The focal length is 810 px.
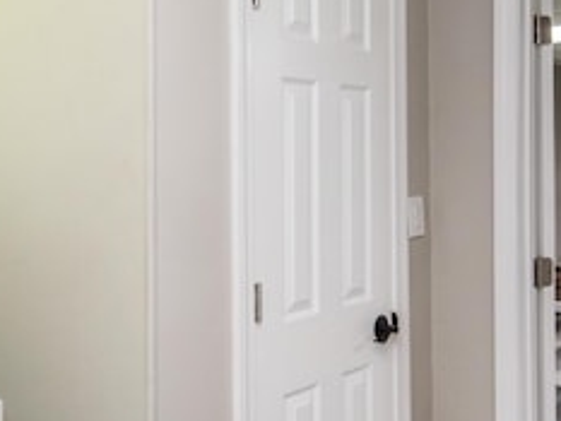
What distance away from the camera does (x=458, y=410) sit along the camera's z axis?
2625mm

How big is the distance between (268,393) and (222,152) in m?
0.61

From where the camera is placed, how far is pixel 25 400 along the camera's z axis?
6.84 feet

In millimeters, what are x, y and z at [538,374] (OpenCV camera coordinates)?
(815, 526, 2582)

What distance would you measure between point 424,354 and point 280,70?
1.10 m

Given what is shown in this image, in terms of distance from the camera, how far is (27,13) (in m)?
2.12

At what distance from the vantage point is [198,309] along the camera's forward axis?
5.99 ft

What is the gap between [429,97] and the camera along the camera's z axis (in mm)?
2690

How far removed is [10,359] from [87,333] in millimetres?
406

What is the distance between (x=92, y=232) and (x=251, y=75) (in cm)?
53

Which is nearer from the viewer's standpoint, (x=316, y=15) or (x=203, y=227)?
(x=203, y=227)

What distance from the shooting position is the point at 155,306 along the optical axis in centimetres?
172

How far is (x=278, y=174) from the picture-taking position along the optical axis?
207cm

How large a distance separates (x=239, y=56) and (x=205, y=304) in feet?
1.91

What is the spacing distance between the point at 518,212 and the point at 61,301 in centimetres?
139

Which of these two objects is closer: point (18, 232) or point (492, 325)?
point (18, 232)

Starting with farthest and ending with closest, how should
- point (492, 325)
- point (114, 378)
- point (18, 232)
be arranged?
point (492, 325), point (18, 232), point (114, 378)

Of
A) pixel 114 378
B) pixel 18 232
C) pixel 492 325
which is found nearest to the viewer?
pixel 114 378

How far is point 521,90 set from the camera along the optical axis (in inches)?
99.4

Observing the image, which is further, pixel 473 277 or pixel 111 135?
pixel 473 277

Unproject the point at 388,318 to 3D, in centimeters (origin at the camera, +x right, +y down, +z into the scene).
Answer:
(32, 33, 244)

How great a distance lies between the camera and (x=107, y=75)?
1.86 metres

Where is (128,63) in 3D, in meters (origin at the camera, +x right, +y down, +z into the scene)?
(-0.33, -0.31, 1.80)
